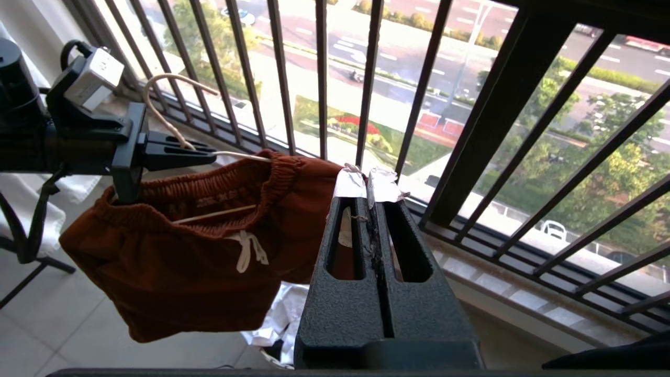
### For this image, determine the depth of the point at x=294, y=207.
43.1 centimetres

